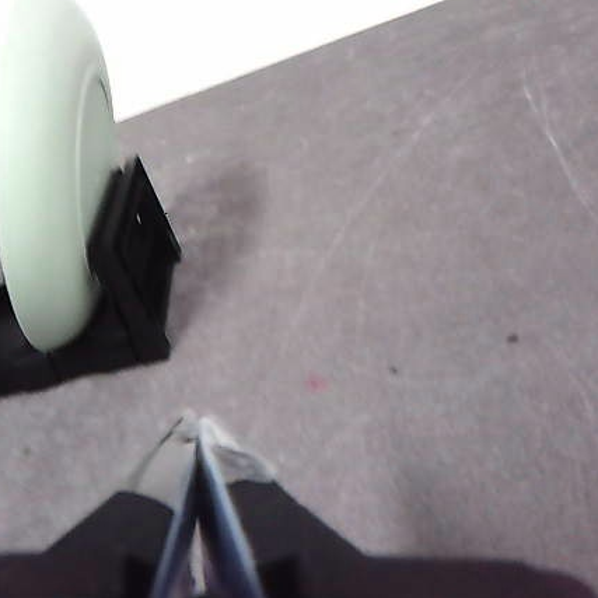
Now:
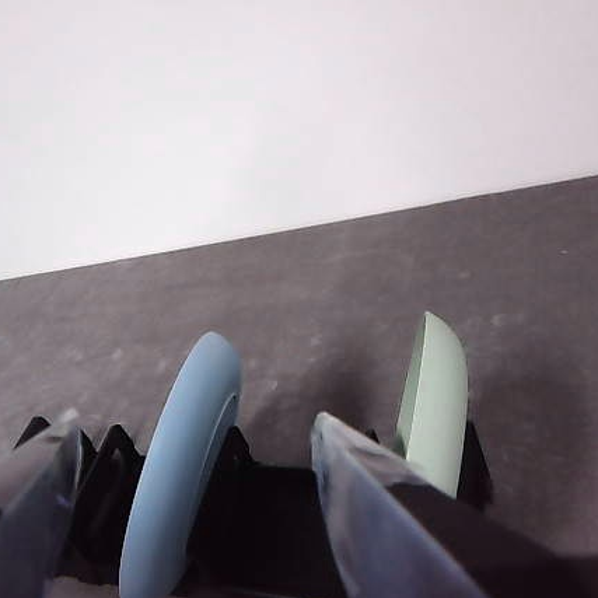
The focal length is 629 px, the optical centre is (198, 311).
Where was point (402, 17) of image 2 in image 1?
out of view
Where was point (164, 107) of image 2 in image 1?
out of view
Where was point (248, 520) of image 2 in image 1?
out of view
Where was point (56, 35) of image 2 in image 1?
out of view
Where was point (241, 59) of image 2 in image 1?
out of view
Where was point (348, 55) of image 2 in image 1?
out of view
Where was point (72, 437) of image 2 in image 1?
on the gripper
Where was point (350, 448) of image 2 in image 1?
on the gripper
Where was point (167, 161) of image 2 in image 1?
out of view
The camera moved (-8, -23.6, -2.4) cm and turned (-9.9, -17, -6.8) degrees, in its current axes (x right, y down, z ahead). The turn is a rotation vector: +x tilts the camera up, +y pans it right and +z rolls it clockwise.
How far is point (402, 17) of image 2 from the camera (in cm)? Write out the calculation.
Same point in image 1: out of view, so can't triangulate
Depth ≈ 59.7 cm
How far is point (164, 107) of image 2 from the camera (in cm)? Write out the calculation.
Same point in image 1: out of view, so can't triangulate
Depth ≈ 74.1 cm
